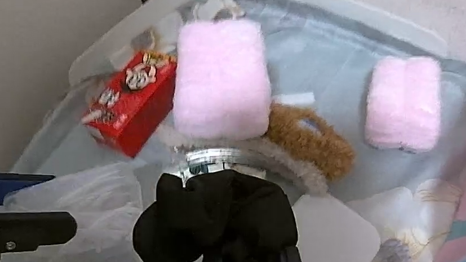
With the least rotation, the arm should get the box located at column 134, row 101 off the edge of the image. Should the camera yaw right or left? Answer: right
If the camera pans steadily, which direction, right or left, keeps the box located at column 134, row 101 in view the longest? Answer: left
